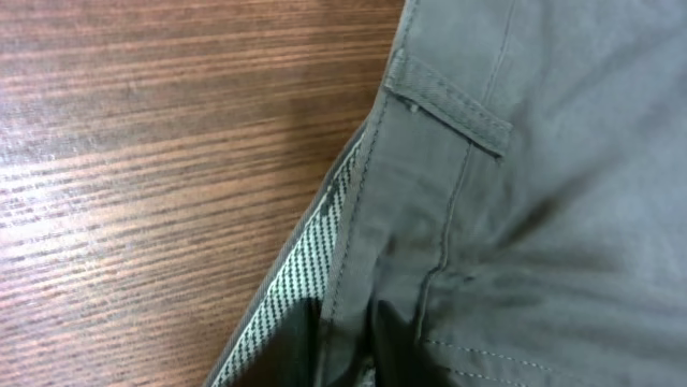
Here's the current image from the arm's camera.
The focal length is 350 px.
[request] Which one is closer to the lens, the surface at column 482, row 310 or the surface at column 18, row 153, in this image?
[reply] the surface at column 18, row 153
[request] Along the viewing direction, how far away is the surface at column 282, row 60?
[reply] 9.9 cm
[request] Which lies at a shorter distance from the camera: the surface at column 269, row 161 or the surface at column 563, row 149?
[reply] the surface at column 269, row 161
